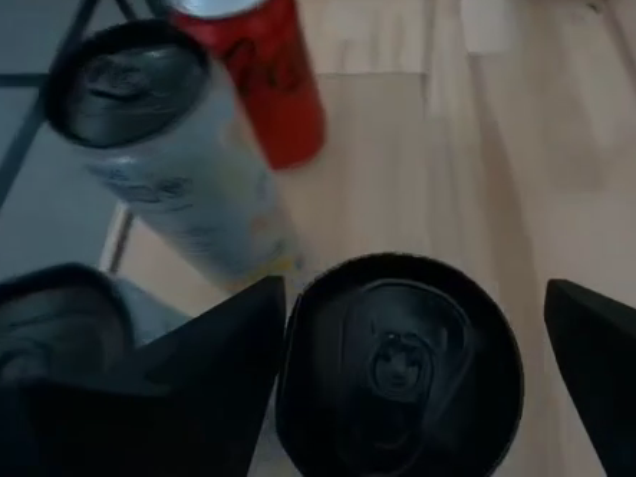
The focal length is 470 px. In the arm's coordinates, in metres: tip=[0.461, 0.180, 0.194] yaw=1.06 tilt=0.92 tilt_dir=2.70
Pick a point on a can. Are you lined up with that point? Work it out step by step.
Can: at (148, 118)
Going straight down, the gripper lands at: (438, 435)
Error right in the picture ≈ -0.082 m
Error up in the picture ≈ 0.060 m
Picture right, in the arm's axes = (cos(yaw), sin(yaw)) = (cos(1.06), sin(1.06)) = (0.489, 0.872)
Picture up, in the arm's axes = (-sin(yaw), cos(yaw)) = (-0.872, 0.489)
Move = error right × picture right + error up × picture up = -0.082 × (0.489, 0.872) + 0.060 × (-0.872, 0.489) = (-0.092, -0.042) m
Goal = tip + move = (0.461, 0.180) + (-0.092, -0.042) = (0.369, 0.138) m
Distance to move = √((-0.092)² + (-0.042)²) = 0.101 m
Lined up (within 0.02 m)? 0.101 ≥ 0.02, so no
